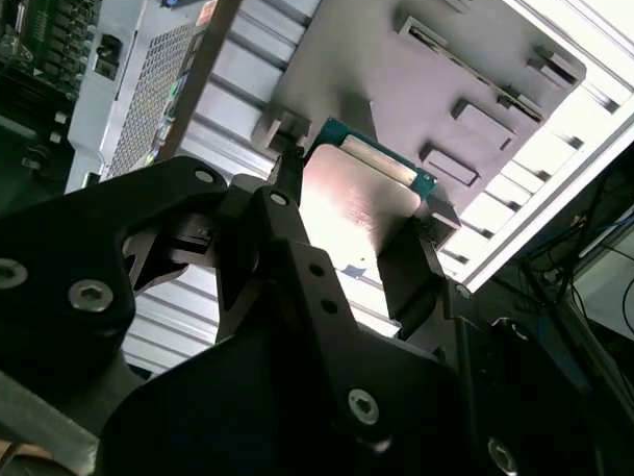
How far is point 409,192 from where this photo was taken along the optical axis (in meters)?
0.143

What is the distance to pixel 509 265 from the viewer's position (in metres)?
1.369

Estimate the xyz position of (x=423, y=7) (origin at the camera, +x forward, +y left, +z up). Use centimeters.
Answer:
(31.4, -8.2, 17.8)

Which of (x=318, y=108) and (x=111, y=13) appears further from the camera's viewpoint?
(x=318, y=108)

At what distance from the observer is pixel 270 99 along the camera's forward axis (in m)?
0.365

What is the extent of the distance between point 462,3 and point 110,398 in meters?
0.334

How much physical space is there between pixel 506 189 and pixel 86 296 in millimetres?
415

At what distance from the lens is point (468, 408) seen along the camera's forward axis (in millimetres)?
73

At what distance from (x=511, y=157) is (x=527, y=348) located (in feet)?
1.066

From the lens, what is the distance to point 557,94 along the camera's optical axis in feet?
1.138

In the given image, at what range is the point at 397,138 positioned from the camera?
0.375m

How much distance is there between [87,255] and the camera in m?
0.069

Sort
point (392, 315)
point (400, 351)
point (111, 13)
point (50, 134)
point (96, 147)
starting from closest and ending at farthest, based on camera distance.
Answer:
point (400, 351), point (392, 315), point (111, 13), point (96, 147), point (50, 134)

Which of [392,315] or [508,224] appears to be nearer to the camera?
[392,315]

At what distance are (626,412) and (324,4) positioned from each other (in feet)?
4.034

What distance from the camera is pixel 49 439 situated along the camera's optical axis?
5.7 centimetres

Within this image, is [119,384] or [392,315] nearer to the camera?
[119,384]

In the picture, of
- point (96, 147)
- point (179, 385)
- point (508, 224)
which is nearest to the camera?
point (179, 385)

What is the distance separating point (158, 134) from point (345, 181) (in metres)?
0.258

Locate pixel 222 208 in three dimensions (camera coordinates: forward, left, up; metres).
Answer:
(0.104, 0.024, 0.007)

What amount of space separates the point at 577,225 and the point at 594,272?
0.604ft

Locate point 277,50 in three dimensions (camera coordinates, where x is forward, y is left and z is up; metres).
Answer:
(0.342, 0.033, 0.157)

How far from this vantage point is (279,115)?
357 millimetres
